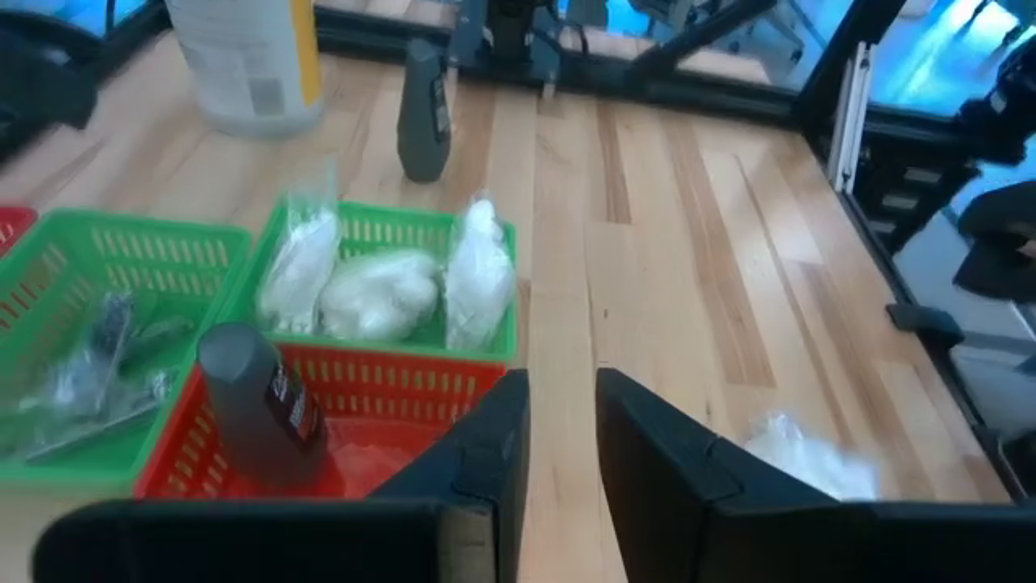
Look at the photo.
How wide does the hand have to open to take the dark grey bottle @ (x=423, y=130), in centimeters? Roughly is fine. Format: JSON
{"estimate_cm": 4}
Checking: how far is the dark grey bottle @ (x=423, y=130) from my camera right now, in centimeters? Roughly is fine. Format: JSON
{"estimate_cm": 41}
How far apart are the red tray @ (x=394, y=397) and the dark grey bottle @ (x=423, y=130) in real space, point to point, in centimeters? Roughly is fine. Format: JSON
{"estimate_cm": 22}
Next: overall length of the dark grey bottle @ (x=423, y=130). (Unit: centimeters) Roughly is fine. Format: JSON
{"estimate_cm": 11}
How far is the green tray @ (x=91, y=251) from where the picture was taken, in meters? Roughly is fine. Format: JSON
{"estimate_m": 0.31}
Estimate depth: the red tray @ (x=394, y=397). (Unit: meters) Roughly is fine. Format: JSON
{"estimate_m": 0.29}
